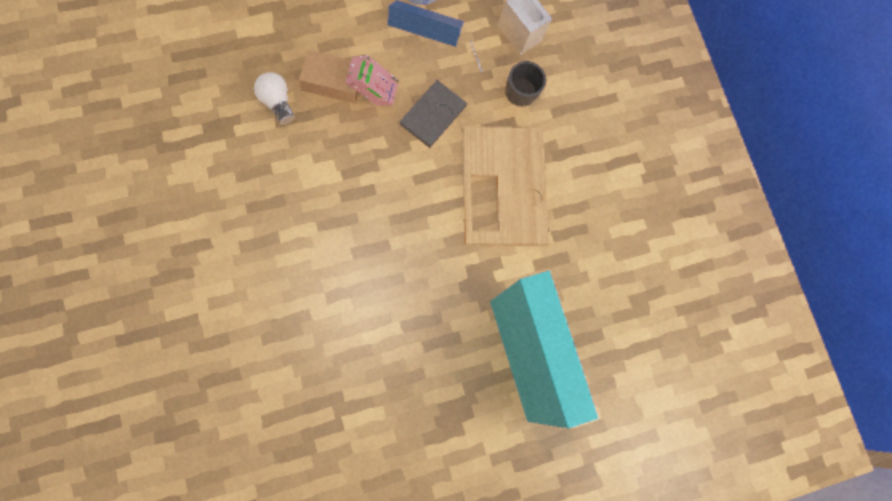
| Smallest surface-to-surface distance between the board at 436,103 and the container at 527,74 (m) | 0.063m |
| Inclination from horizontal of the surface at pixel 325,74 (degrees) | 0 deg |
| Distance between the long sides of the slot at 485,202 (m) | 0.040m |
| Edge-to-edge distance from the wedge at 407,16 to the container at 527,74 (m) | 0.095m |
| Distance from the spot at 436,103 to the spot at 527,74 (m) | 0.149m |
